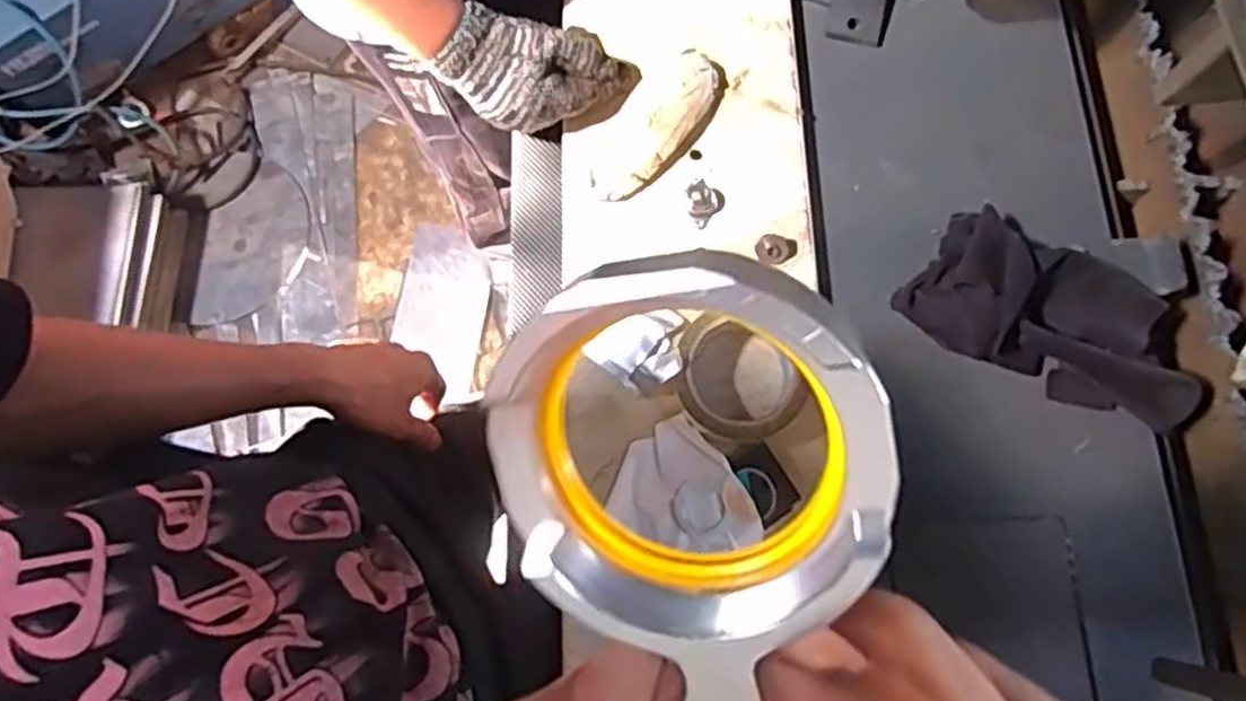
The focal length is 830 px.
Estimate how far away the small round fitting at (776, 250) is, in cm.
67.7
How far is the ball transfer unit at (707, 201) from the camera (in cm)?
68.5
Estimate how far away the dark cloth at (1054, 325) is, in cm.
65.0
